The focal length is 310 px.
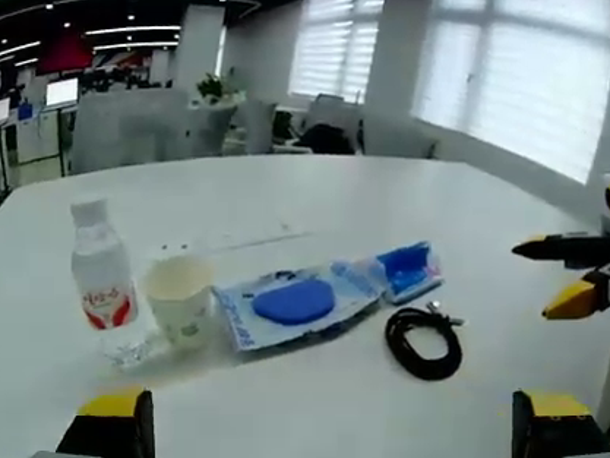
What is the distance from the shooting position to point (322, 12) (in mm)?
3607

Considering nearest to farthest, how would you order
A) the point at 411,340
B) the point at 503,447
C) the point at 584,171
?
the point at 503,447
the point at 411,340
the point at 584,171

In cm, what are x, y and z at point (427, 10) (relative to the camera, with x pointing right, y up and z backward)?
(107.0, 211.3, -225.4)

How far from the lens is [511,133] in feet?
6.06

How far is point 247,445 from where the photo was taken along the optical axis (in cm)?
22.8

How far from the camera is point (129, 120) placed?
1.00 metres

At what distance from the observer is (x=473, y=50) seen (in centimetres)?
197.3

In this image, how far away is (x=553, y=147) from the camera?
1.56 meters

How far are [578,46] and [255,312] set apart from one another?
8.130ft

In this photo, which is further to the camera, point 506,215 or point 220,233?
point 506,215

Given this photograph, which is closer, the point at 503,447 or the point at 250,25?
the point at 503,447

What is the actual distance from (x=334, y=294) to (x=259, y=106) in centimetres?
163.0

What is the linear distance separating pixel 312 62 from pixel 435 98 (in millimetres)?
2163

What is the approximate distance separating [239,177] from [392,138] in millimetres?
2263

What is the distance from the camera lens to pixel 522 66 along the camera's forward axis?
64.42 inches

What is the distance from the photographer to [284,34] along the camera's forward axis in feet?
14.64

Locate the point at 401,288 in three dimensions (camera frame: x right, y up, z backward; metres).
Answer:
(0.140, -0.088, -0.433)

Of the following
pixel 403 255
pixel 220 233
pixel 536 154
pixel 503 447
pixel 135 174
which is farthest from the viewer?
pixel 536 154

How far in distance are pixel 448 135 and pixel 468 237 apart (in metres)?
2.07

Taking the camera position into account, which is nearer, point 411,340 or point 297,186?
point 411,340

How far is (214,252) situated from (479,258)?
49.6 centimetres

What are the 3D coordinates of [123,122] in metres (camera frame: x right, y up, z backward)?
(-0.704, 0.408, -0.993)

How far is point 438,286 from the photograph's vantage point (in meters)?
0.46
